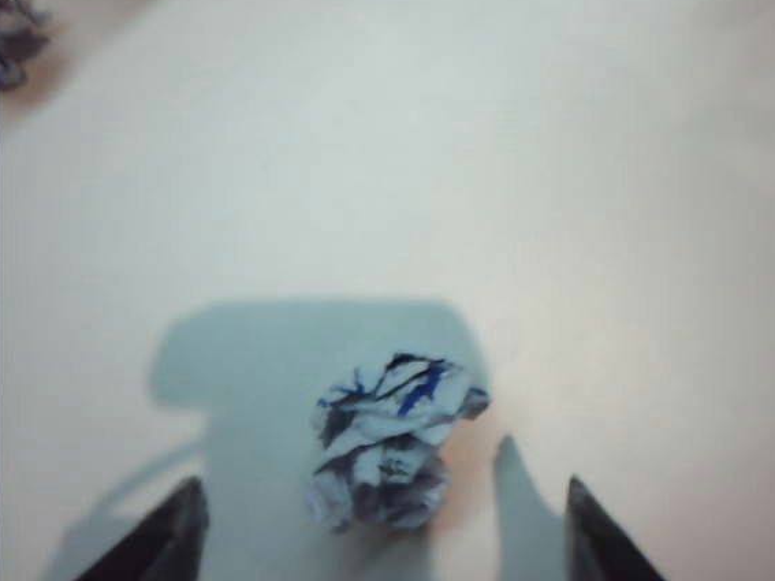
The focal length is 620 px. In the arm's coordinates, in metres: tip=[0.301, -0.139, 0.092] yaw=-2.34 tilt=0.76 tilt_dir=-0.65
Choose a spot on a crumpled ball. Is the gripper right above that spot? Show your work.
Crumpled ball: at (391, 442)
Spot straight below the gripper: (415, 479)
Error right in the picture ≈ -0.006 m
Error up in the picture ≈ 0.007 m
Picture right, in the arm's axes = (cos(yaw), sin(yaw)) = (cos(-2.34), sin(-2.34)) = (-0.696, -0.718)
Picture up, in the arm's axes = (-sin(yaw), cos(yaw)) = (0.718, -0.696)
Move = error right × picture right + error up × picture up = -0.006 × (-0.696, -0.718) + 0.007 × (0.718, -0.696) = (0.009, -0.001) m
Goal = tip + move = (0.301, -0.139) + (0.009, -0.001) = (0.310, -0.140) m
Distance to move = √(0.009² + (-0.001)²) = 0.009 m
Lined up (within 0.02 m)? 0.009 < 0.02, so yes
